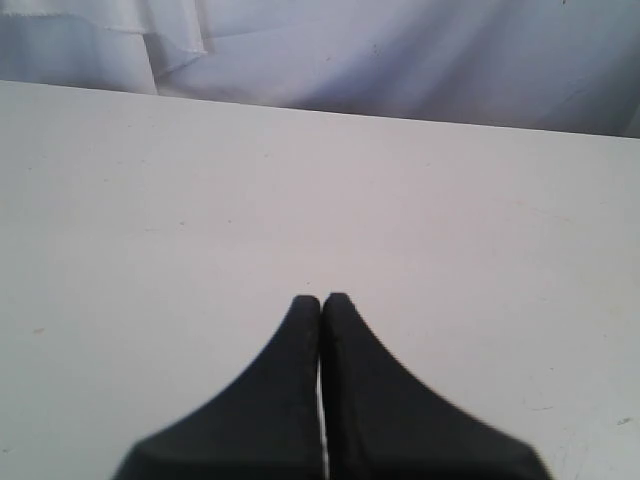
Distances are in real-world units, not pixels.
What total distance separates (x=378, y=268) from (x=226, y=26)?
558 mm

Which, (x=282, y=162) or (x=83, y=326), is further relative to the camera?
(x=282, y=162)

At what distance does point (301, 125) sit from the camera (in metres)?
0.64

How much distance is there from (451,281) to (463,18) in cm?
53.0

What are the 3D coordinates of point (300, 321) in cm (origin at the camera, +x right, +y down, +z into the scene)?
(-0.4, 2.1, 9.9)

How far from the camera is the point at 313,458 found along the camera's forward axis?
5.3 centimetres

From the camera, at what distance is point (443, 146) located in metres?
0.61

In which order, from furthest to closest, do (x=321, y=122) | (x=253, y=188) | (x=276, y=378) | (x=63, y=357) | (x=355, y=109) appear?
(x=355, y=109), (x=321, y=122), (x=253, y=188), (x=63, y=357), (x=276, y=378)

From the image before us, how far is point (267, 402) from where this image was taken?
6.9 cm

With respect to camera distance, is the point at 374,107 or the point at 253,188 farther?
the point at 374,107

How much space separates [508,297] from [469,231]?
8.7 cm

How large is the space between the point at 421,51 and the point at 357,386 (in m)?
0.80

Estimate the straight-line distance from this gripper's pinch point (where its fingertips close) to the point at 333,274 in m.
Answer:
0.28

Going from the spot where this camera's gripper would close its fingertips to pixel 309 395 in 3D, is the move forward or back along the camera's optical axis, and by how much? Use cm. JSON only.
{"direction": "back", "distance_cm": 4.7}

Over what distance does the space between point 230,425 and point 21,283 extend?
0.38 meters

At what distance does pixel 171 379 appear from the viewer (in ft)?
1.02

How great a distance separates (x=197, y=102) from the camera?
68.8 cm

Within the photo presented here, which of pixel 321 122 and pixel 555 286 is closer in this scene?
pixel 555 286

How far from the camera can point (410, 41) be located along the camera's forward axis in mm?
783

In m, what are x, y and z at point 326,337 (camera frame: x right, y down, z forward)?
(0.002, 0.023, 0.097)

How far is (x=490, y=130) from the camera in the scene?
659 millimetres

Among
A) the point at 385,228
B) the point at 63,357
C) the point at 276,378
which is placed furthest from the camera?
the point at 385,228

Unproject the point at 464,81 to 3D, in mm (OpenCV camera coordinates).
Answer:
(246, -229, 831)

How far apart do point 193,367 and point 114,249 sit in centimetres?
14.8

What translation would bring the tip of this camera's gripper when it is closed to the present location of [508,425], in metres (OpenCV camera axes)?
(0.113, 0.093, 0.179)

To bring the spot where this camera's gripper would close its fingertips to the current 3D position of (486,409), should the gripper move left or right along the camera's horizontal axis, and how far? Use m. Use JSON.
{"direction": "right", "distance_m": 0.102}

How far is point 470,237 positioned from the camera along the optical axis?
0.46 metres
